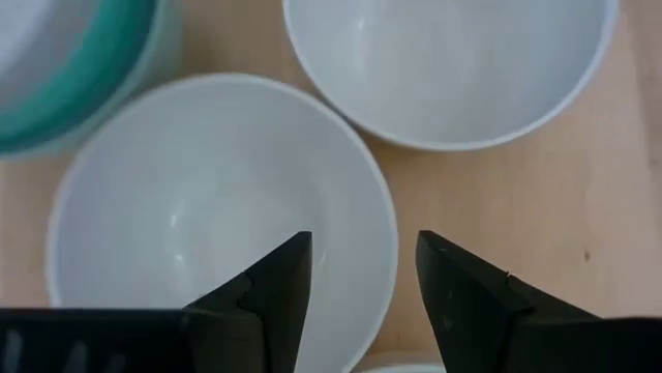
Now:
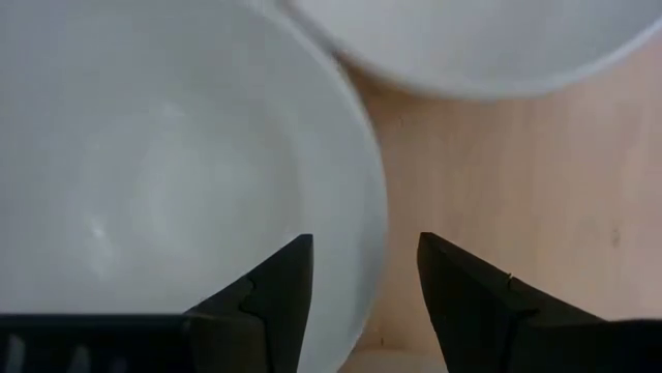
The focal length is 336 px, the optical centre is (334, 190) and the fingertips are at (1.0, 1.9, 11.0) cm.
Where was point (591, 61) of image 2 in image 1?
[540, 116]
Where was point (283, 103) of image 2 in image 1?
[318, 164]
